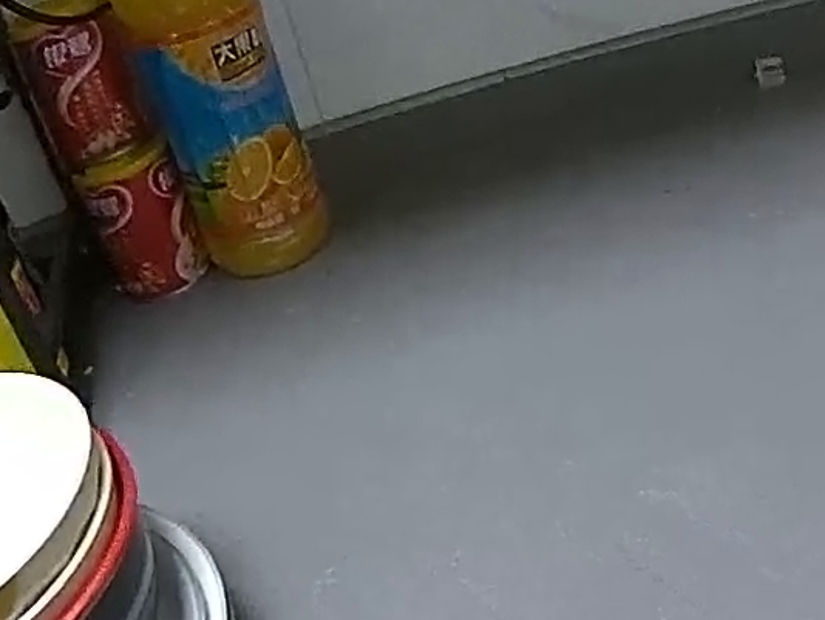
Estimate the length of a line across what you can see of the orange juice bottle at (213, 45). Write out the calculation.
Actual span ≈ 7.7 cm
Edge pixels: (138, 71), (264, 29)
Span in pixels = √((264 - 138)² + (71 - 29)²) = 133 px
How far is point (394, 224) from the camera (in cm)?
71.0
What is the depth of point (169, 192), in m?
0.679
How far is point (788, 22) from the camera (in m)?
0.732
